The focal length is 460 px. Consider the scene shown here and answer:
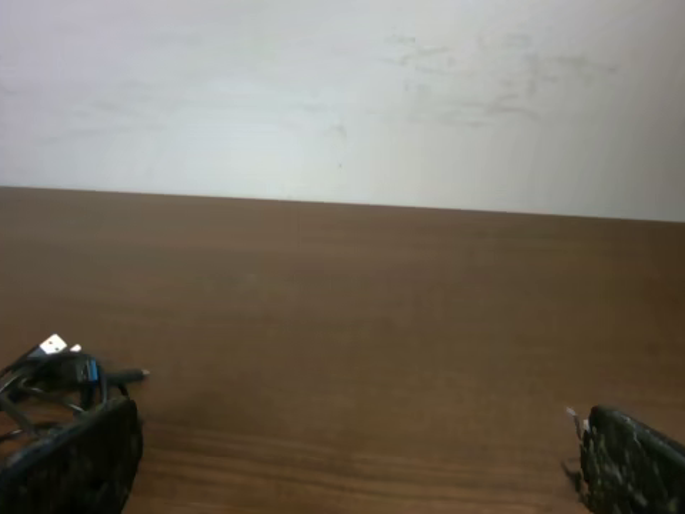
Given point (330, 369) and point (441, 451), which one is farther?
point (330, 369)

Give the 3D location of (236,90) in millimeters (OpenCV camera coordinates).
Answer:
(-132, -208, 585)

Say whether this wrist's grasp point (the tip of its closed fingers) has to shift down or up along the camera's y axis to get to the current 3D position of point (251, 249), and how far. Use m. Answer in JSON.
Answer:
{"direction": "up", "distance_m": 0.043}

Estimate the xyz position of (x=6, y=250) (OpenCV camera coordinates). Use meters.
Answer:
(-0.369, -0.007, 0.525)

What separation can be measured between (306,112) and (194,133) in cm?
15.4

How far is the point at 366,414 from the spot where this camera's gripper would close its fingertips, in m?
0.233

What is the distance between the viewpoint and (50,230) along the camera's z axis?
567 mm

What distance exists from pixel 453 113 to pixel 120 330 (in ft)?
1.421

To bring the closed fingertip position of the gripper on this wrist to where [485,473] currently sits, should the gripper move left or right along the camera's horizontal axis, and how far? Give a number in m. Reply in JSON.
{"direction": "right", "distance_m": 0.082}

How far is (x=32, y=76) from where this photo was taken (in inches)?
24.05

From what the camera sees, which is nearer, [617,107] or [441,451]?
[441,451]

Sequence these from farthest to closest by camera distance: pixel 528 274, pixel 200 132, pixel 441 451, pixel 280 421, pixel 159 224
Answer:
pixel 200 132 > pixel 159 224 > pixel 528 274 > pixel 280 421 > pixel 441 451

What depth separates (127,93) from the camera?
60.5 centimetres

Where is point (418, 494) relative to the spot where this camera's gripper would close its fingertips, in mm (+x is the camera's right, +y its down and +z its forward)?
(40, 103, 170)

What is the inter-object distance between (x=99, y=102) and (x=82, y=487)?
0.648m

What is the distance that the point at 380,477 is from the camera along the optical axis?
0.274 m

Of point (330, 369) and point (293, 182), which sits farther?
point (293, 182)

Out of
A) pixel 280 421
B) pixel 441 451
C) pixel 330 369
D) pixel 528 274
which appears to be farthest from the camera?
pixel 528 274

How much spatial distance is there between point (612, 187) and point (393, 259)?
0.316 meters

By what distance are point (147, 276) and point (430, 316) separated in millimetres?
283

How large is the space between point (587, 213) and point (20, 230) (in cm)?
71.0

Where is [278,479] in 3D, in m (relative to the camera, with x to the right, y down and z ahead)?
(-0.037, 0.131, 0.275)

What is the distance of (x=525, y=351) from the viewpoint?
369 millimetres

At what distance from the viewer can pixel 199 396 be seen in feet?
1.092

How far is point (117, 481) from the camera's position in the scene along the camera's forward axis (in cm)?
8.9

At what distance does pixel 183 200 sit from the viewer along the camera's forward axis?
25.46 inches

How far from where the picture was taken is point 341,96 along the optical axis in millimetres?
570
